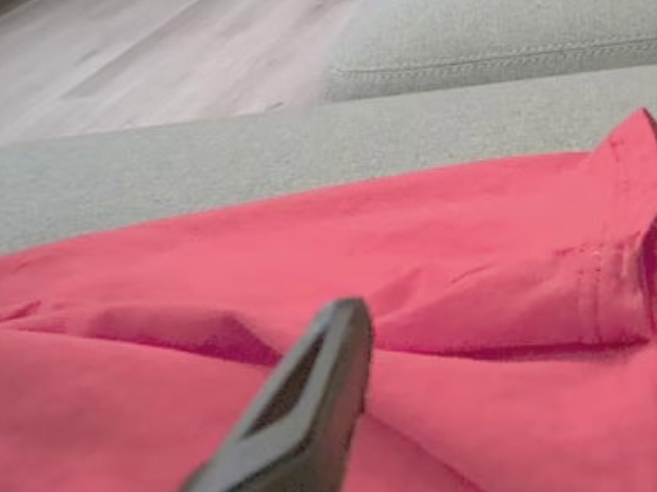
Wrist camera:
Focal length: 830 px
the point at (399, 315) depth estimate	21.4 centimetres
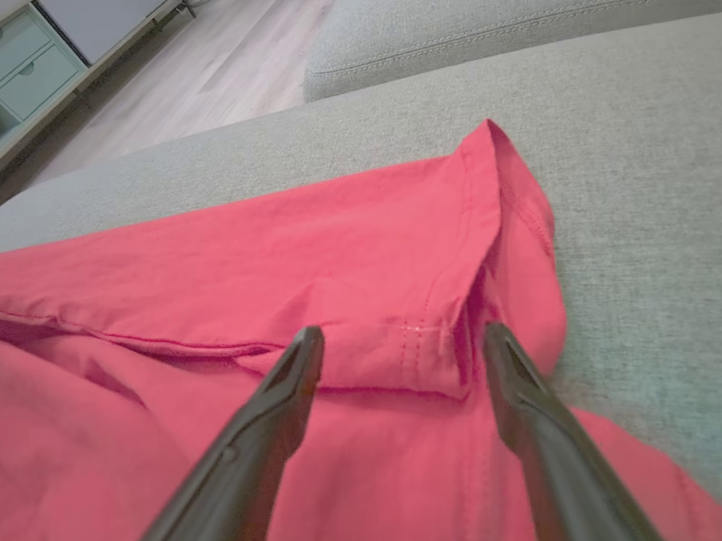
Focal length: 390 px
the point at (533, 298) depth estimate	11.9 centimetres
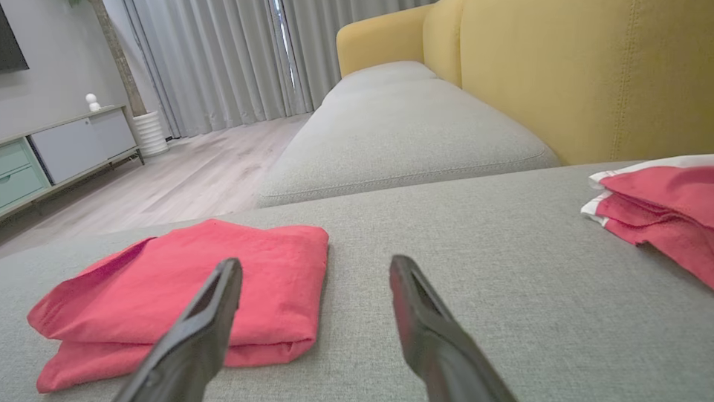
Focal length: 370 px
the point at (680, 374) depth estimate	18.9 centimetres
